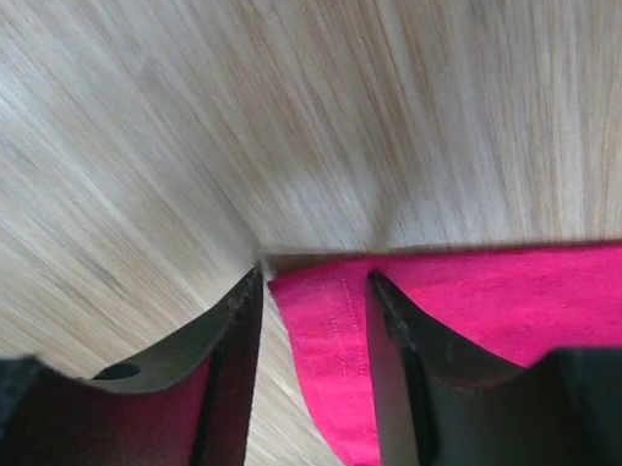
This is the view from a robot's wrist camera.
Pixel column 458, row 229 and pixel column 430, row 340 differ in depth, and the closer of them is pixel column 430, row 340.
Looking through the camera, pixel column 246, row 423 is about 11.6 centimeters away.
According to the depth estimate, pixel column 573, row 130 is 10.7 centimeters from the camera.
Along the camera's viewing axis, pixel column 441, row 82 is 10.0 centimeters out.
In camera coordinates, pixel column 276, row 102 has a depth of 10.6 centimeters.
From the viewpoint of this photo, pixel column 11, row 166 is 12.3 centimeters away.
